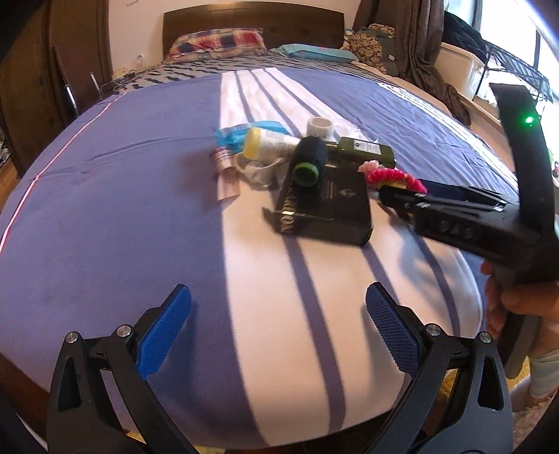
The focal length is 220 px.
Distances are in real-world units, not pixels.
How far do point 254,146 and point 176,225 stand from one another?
0.09 metres

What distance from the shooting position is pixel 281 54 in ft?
3.58

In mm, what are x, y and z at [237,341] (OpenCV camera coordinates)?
(-24, 64, 105)

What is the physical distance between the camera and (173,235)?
5.88 inches

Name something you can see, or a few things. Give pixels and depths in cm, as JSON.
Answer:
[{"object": "bed", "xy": [105, 210], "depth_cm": 16.3}, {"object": "yellow cap", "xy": [252, 143], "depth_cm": 17.3}]

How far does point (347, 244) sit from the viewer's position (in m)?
0.15

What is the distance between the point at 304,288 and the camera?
0.421 feet

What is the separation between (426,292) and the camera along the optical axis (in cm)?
12.4

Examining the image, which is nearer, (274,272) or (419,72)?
(274,272)

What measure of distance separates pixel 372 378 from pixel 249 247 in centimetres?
11.9

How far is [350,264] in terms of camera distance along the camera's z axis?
140 millimetres

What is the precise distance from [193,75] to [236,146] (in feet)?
2.54

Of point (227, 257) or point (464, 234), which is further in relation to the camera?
point (227, 257)

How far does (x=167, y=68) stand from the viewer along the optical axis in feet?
2.89

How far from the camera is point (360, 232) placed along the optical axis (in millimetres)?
142

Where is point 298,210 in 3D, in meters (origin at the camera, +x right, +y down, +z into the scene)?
(0.012, -0.010, 0.146)

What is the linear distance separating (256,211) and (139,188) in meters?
0.13

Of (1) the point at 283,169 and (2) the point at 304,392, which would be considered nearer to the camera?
(2) the point at 304,392
